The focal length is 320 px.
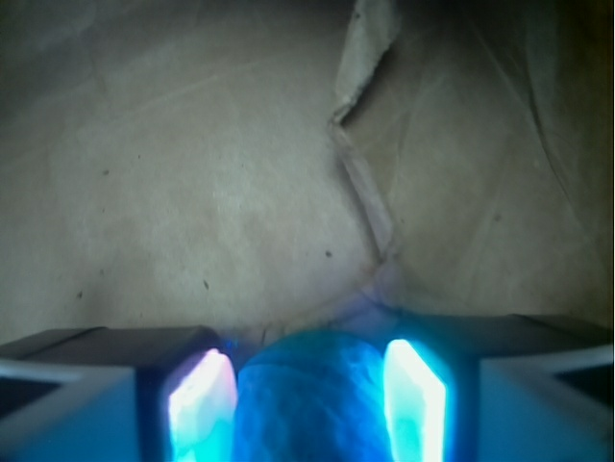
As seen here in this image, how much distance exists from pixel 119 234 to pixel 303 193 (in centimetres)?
4.4

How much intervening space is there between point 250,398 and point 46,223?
6.3 centimetres

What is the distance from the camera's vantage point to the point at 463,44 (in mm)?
74

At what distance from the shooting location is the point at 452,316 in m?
0.065

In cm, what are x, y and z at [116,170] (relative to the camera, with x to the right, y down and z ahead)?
(-4.3, -1.6, 7.5)

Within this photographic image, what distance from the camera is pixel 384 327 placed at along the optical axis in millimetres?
69

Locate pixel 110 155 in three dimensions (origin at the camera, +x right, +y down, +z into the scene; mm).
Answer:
(-45, -20, 75)

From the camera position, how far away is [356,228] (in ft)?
0.240

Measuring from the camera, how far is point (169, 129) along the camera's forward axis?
0.250ft

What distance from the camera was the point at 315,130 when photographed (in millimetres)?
77

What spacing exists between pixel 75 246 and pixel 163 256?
0.022 m

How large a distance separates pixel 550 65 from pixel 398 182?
0.158ft

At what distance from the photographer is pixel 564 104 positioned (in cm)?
6.9

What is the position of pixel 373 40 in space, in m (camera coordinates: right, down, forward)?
(0.015, -0.035, 0.056)

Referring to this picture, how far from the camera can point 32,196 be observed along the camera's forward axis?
7.4cm

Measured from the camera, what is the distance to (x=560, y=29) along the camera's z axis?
6.6 cm
